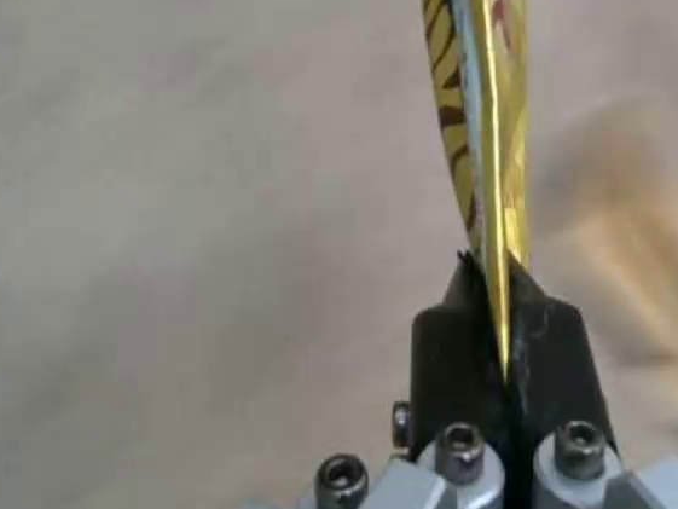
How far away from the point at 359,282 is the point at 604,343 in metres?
0.159

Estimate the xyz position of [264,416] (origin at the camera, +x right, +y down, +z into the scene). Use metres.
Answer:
(-0.031, 0.051, 0.253)

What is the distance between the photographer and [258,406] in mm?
254

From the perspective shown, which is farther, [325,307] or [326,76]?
[326,76]

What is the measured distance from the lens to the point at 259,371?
0.854 ft

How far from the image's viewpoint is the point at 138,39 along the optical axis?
310 millimetres

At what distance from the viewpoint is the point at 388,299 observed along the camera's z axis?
0.300 m

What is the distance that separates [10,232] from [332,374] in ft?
0.438

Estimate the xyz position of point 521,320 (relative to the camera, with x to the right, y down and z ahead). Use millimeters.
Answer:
(36, 10, 114)

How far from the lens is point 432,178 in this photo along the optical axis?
1.136ft

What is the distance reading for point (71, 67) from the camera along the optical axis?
29.0 centimetres

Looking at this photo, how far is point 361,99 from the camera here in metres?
0.351

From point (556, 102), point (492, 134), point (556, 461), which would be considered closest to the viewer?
point (556, 461)

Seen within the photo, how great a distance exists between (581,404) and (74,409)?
0.632 feet

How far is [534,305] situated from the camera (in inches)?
4.61

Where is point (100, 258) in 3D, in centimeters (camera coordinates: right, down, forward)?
(-9.5, 0.2, 25.7)

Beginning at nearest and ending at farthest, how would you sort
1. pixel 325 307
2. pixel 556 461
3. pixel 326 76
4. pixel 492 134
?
1. pixel 556 461
2. pixel 492 134
3. pixel 325 307
4. pixel 326 76

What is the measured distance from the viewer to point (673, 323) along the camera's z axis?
32.7 centimetres

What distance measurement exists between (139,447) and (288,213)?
4.30 inches

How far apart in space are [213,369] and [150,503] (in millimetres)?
47

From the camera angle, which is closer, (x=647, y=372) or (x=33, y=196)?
(x=33, y=196)

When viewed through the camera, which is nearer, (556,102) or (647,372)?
(647,372)
